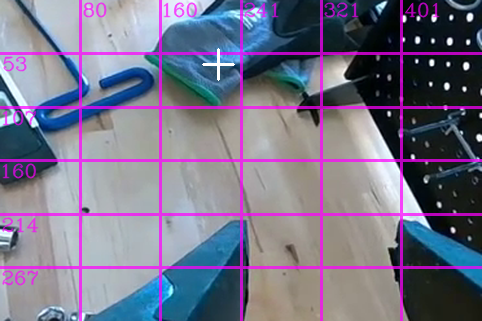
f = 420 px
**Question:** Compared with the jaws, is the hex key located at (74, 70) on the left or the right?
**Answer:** left

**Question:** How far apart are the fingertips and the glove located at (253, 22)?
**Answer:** 35.6 cm

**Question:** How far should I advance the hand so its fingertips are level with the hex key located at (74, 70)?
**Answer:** 26.8 cm

